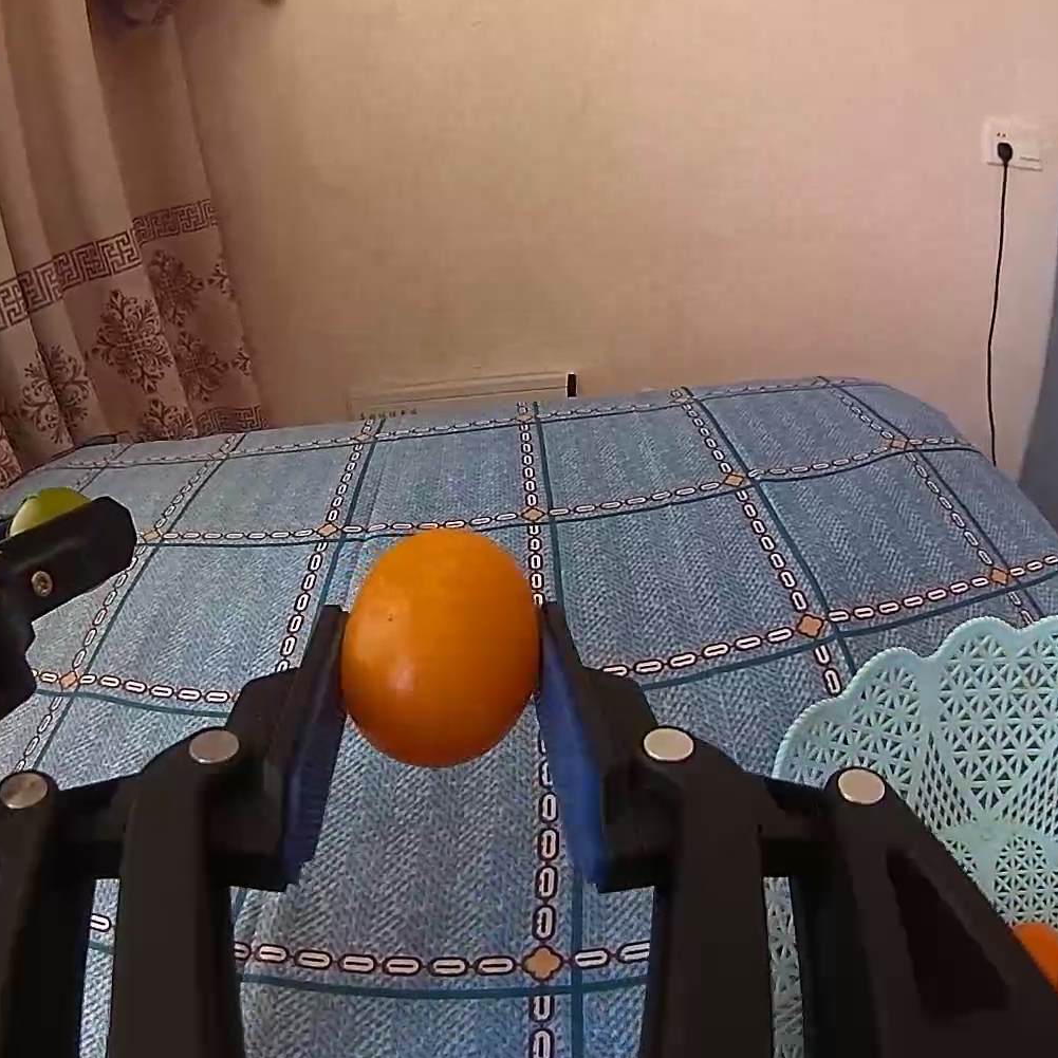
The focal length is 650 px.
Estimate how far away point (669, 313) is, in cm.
107.7
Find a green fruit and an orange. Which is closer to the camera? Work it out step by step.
Green fruit: pixel (56, 500), depth ≈ 14.4 cm
Orange: pixel (444, 634), depth ≈ 9.8 cm
Comparison: 9.8 < 14.4
Closer: orange
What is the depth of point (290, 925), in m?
0.187
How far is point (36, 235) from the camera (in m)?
0.606
